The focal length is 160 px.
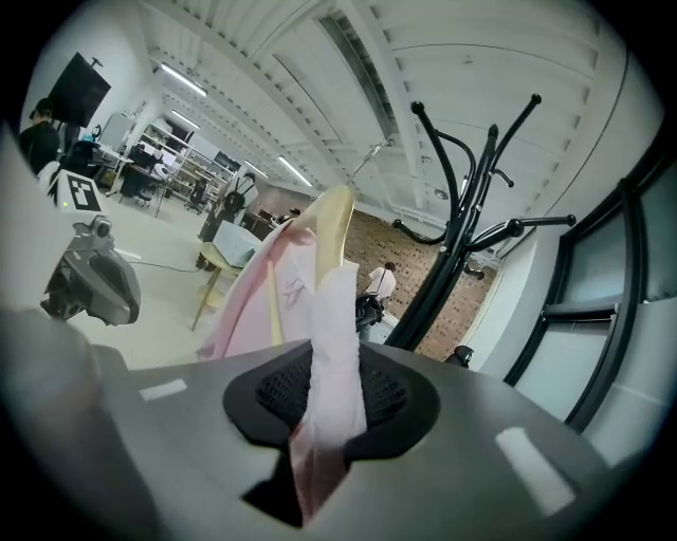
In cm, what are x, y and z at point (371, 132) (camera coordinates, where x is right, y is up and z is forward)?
(35.6, 143.0, 141.3)

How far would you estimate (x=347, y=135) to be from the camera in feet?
5.462

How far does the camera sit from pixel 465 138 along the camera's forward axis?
1.072 m

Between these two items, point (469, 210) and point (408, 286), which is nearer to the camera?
point (469, 210)

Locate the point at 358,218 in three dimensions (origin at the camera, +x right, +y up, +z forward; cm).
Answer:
(46.8, 113.2, 378.2)

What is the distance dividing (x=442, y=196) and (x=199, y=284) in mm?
3243

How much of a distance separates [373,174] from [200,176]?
5321 millimetres

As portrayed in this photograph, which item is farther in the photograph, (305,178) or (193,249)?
(305,178)

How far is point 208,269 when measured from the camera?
6.466 feet

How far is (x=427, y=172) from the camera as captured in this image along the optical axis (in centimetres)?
189.2

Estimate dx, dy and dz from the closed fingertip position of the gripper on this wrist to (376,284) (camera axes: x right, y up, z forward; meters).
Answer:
(0.565, -0.253, 2.234)

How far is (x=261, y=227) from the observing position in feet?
8.024

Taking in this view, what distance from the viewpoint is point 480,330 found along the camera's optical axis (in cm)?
160.7

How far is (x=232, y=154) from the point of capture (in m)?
4.143

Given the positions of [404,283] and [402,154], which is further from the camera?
[404,283]

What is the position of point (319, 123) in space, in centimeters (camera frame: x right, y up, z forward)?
(-30.0, 224.6, 202.2)

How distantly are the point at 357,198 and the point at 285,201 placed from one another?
235.4cm

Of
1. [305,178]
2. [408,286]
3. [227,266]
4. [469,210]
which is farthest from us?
[305,178]

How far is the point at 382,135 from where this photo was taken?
1.389 meters

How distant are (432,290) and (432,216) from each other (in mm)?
2770

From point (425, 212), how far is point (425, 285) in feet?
9.185

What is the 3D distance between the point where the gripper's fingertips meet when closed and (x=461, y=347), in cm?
211.7

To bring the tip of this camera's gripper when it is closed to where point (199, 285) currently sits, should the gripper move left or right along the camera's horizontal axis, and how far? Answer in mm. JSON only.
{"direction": "left", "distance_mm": 1769}

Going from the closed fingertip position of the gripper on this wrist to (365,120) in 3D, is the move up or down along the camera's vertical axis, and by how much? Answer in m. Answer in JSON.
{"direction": "up", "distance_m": 1.528}

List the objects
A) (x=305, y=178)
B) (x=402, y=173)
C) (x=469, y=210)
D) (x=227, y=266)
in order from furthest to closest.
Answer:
(x=305, y=178) > (x=402, y=173) > (x=227, y=266) > (x=469, y=210)

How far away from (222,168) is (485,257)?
23.913ft

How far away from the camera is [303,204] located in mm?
4264
